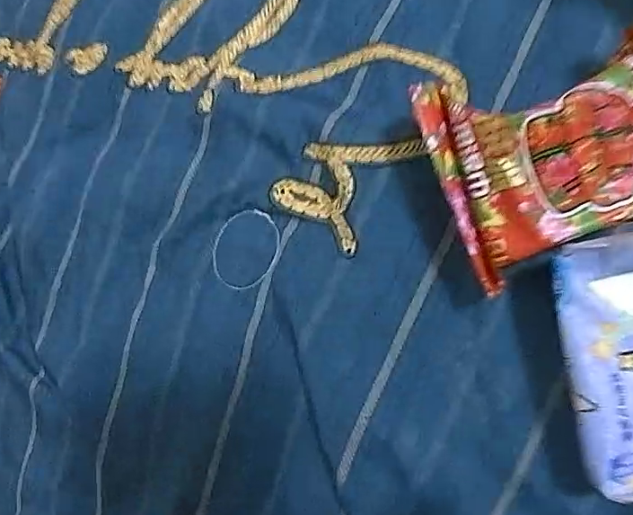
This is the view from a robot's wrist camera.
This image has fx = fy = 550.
1. From this vantage point, how far off is the spot at (470, 483), in inches? Return JSON.
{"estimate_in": 7.9}
2. Depth to the spot at (0, 148), please. In inches, please. Return JSON.
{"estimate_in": 12.7}
3. How far back from the lens is the spot at (356, 362), in inches? Return JSON.
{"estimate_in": 8.8}
4. Depth estimate for the spot at (190, 119), please. In inches, please. Return JSON.
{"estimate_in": 10.7}
5. What distance is the spot at (289, 200) from the camera at, in inches? Return JSON.
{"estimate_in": 9.6}
6. Guess how far the spot at (322, 401) is from the lens. In inches, please. Return JSON.
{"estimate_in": 8.9}
